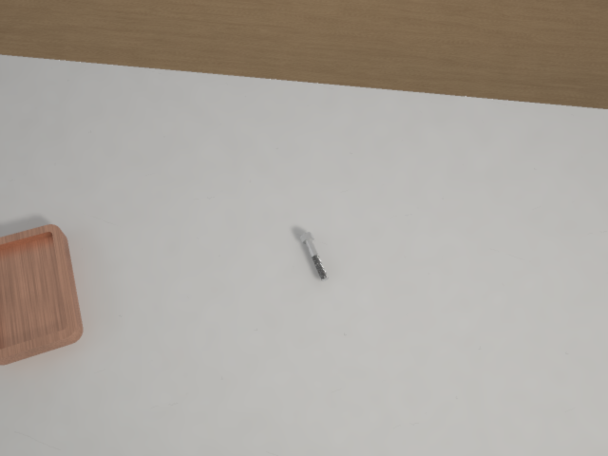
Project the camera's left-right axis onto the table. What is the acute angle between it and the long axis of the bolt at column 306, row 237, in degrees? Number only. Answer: 69
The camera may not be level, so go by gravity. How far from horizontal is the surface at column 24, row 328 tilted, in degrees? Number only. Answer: 0
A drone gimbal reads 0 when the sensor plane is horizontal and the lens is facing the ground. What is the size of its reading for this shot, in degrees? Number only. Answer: 28
